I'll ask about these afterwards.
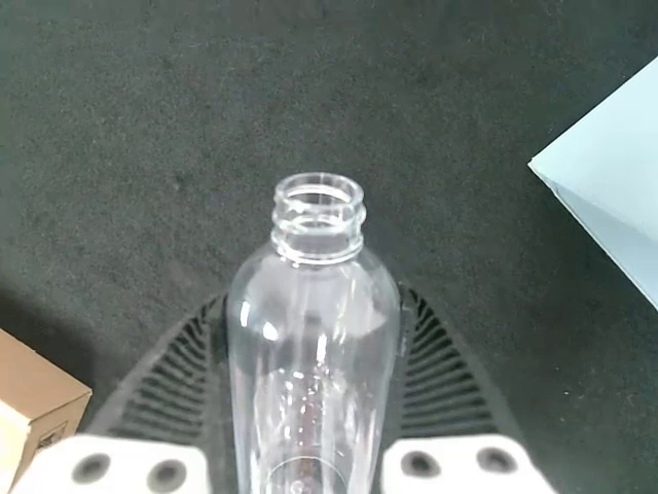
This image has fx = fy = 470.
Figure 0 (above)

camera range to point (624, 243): 22.8 centimeters
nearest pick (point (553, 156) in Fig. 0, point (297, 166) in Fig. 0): point (553, 156) in Fig. 0
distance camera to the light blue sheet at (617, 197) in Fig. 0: 22.6 centimeters
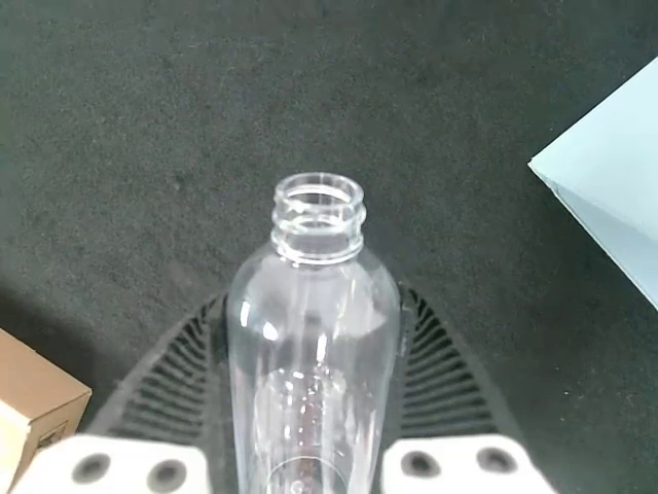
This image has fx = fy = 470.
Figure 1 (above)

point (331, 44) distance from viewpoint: 26.0 centimeters
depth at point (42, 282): 31.5 centimeters
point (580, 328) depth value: 23.9 centimeters
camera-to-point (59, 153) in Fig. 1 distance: 30.6 centimeters
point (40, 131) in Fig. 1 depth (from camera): 30.9 centimeters
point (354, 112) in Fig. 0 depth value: 25.9 centimeters
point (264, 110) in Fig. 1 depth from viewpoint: 27.1 centimeters
